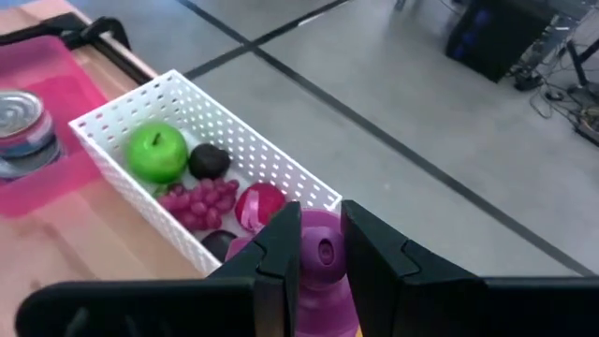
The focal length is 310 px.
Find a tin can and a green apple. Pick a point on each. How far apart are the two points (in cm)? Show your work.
Tin can: pixel (25, 120), depth ≈ 37.6 cm
Green apple: pixel (156, 145), depth ≈ 39.4 cm
Difference in the image plane ≈ 16.0 cm
Depth difference = 39.4 - 37.6 = 1.8 cm
Straight-line distance = sqrt(difference in the image plane^2 + depth difference^2) = sqrt(16.0^2 + 1.8^2) = 16.1 cm
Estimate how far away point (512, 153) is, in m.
1.848
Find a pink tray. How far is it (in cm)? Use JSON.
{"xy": [40, 69], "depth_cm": 50.8}
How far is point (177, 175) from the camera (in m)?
0.409
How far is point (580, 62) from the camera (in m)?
2.301
